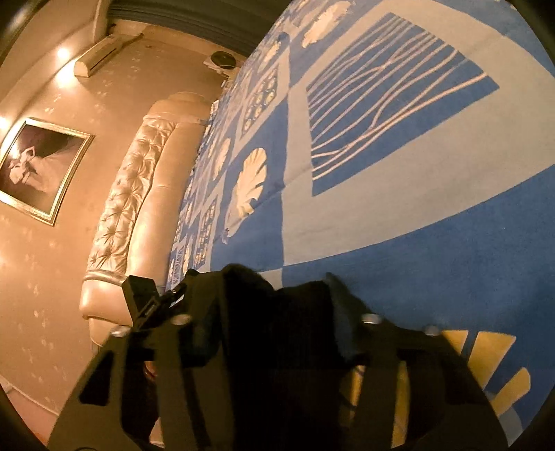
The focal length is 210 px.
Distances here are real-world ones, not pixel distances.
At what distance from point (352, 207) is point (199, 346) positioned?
4.17 inches

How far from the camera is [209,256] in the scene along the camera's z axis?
0.372 metres

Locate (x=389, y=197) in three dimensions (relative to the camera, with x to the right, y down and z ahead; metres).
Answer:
(0.057, -0.014, 0.099)

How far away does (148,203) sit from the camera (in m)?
1.142

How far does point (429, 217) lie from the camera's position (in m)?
0.077

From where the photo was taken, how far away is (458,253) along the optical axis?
0.061m

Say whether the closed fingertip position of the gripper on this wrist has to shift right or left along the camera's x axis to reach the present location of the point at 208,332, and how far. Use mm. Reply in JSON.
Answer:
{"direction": "left", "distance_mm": 28}

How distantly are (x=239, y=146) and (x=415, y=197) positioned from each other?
0.387 metres

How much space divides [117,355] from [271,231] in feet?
0.528

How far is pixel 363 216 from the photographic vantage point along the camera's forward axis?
112mm

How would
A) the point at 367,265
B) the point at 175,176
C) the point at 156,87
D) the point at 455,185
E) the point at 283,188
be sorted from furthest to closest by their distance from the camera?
the point at 156,87
the point at 175,176
the point at 283,188
the point at 367,265
the point at 455,185

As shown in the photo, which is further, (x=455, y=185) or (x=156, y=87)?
(x=156, y=87)

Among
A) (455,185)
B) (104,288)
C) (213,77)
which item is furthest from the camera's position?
(213,77)

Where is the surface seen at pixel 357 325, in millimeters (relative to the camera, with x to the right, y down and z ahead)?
(31, 39, 73)

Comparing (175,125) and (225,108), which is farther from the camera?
(175,125)

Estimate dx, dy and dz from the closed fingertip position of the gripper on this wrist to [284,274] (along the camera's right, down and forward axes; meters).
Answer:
(0.003, 0.002, 0.034)

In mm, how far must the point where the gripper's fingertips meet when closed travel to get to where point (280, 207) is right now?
83

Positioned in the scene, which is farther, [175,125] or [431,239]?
[175,125]

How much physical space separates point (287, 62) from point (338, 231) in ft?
1.224

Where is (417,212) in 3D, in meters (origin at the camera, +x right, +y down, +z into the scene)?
(0.064, -0.006, 0.083)

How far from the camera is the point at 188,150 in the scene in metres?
1.340

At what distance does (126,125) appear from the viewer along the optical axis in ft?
4.658

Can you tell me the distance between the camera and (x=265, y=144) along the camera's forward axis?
278 millimetres

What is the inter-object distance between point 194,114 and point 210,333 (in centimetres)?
175.3

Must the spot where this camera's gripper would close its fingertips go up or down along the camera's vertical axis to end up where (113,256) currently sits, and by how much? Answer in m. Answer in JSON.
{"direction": "down", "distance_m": 0.152}

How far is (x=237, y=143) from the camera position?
444 mm

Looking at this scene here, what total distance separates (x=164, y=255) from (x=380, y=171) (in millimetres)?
1227
